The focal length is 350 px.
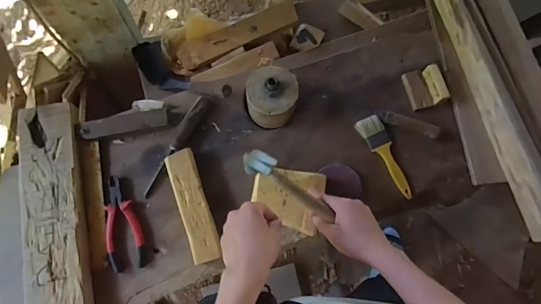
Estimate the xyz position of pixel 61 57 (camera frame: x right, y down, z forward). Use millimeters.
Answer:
(-660, -297, 1096)

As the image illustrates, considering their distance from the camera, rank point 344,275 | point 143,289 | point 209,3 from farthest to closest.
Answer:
point 209,3
point 344,275
point 143,289

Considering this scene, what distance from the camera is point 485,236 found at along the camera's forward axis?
4.635ft

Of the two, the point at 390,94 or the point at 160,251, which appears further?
the point at 390,94

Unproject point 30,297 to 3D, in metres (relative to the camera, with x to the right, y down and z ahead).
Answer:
(-0.436, 0.264, 0.609)

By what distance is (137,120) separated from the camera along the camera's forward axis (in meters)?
0.73

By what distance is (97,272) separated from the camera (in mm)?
648

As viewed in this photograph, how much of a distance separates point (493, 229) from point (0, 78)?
1.73 metres

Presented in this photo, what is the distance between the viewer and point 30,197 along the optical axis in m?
0.66

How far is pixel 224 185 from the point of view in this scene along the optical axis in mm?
701

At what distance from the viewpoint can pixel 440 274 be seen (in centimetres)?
135.5

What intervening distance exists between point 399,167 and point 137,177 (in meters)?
0.53

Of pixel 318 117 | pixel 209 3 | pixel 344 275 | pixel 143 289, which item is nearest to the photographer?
pixel 143 289

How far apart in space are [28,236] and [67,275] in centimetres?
10.8

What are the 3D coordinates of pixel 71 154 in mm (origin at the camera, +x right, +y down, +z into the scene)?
(-399, 4, 687)

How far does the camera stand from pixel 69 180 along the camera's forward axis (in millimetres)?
670

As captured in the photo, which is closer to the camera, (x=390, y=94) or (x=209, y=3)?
(x=390, y=94)

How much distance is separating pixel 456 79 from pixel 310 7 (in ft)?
1.30

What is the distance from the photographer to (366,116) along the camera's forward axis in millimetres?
739

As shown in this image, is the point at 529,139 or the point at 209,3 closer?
the point at 529,139

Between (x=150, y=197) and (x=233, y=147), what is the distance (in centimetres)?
19.5

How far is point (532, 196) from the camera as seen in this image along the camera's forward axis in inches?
25.42

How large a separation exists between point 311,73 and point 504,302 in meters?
1.17
